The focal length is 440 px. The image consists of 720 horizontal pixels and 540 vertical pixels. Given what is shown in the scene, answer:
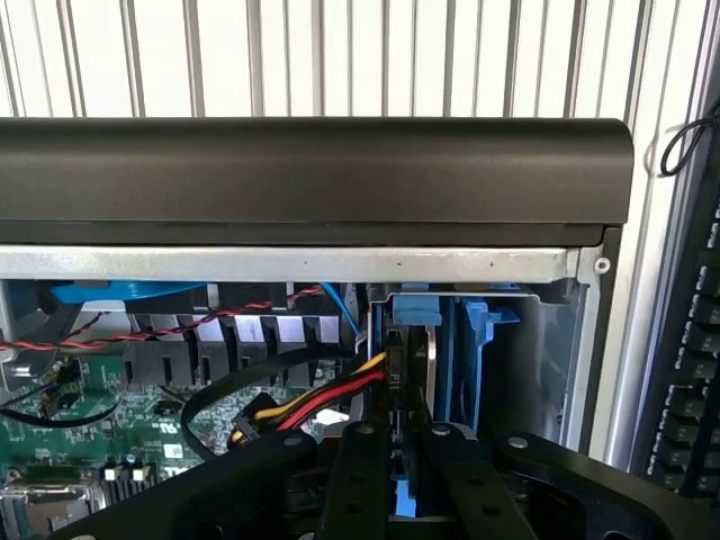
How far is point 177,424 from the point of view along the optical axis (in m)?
0.324

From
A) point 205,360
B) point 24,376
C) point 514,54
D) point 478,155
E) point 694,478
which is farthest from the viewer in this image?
point 694,478

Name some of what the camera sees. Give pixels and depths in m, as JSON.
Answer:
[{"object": "blue rail", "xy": [474, 361], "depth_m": 0.187}, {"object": "disk", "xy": [397, 377], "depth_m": 0.162}]

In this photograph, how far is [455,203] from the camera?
0.130 meters

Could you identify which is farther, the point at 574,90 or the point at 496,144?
the point at 574,90

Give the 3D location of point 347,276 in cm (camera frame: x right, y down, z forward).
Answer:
(-0.4, 0.0, 13.7)

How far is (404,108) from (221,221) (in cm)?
19.7

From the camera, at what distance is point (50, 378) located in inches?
12.24

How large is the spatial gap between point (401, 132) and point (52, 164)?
10.4 cm

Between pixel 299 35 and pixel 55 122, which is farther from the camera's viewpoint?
pixel 299 35

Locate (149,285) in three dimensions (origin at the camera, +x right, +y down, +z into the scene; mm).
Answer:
(-70, 3, 147)

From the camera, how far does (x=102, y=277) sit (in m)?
0.139

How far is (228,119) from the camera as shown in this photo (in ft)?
0.442

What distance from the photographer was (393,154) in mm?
128

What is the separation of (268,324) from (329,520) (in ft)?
0.506

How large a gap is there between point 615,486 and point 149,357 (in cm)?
21.4

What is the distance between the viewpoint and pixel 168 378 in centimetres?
23.3

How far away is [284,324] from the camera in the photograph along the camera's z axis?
0.219 meters
